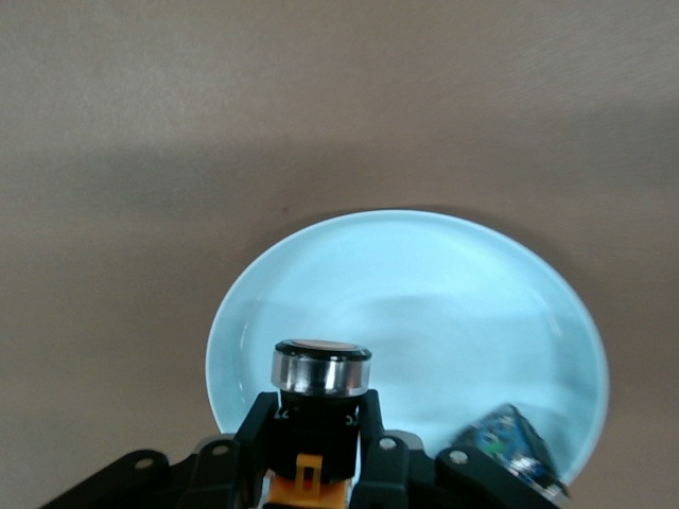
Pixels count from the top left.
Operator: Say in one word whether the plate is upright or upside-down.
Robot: Upright
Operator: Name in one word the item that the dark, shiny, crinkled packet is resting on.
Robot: Plate
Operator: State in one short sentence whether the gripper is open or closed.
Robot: The gripper is closed around a black and silver object.
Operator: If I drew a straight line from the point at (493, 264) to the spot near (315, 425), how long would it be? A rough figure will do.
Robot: 10 centimeters
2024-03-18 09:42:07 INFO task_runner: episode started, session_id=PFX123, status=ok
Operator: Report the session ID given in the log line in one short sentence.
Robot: The session ID is PFX123.
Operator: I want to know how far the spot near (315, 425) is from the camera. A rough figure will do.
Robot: 13 centimeters
